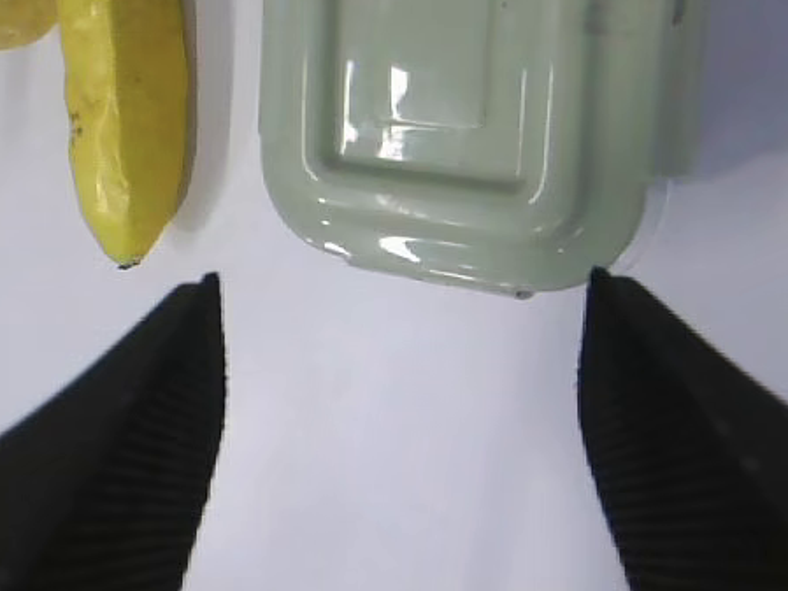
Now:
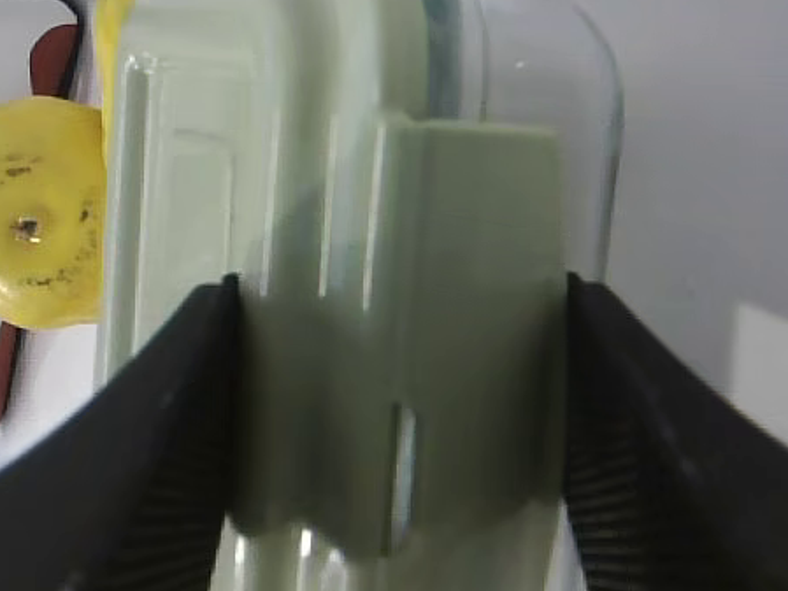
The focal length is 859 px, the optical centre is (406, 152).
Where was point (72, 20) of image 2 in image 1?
out of view
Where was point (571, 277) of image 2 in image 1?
on the gripper
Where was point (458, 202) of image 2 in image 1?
out of view
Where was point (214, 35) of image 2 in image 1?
out of view
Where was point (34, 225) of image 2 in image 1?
out of view
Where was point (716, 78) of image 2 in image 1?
out of view
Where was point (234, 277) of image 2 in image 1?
moved
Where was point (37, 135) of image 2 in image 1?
out of view
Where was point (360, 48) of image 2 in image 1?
out of view
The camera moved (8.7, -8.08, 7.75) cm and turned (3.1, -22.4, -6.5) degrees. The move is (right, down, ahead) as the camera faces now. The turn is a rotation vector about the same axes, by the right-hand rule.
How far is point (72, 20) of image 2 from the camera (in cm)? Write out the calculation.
Same point in image 1: out of view, so can't triangulate
Depth: about 34.6 cm
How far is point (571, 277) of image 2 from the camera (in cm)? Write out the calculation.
Same point in image 1: it moves with the camera, so can't triangulate
Depth: about 11.4 cm
